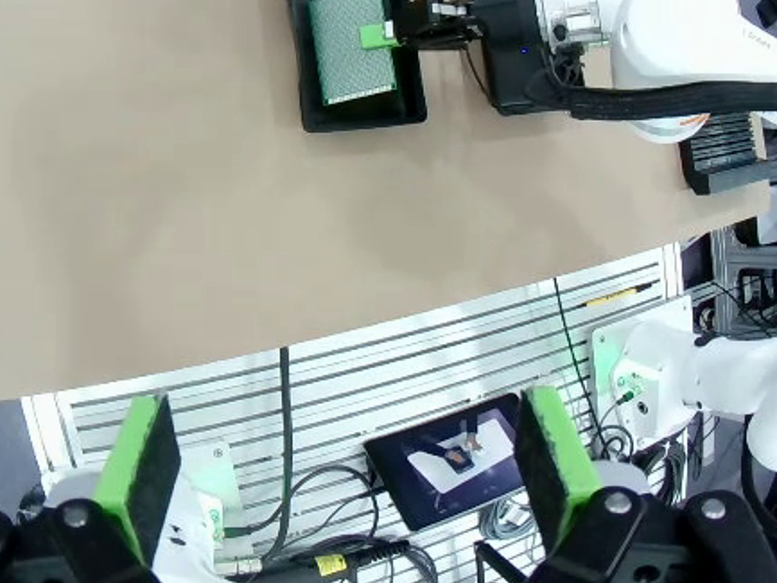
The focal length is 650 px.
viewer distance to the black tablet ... 79.9 cm.
